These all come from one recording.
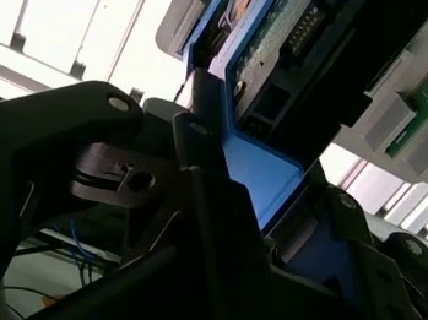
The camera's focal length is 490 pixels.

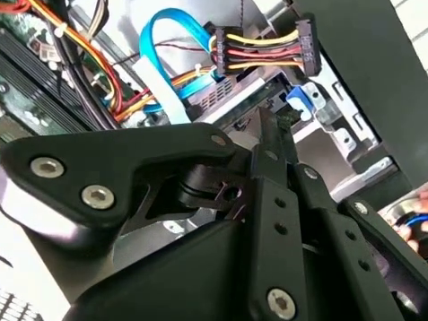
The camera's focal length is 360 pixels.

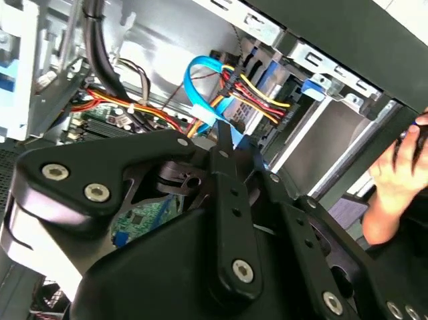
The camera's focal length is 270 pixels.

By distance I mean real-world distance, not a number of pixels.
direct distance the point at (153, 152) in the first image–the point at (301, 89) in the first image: 4.0 cm.
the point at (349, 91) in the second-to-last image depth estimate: 17.5 cm.
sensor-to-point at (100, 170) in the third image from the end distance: 10.5 cm.
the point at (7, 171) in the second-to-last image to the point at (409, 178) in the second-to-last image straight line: 19.9 cm.
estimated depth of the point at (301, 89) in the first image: 12.1 cm.
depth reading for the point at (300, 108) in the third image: 20.4 cm.
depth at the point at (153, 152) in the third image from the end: 11.0 cm.
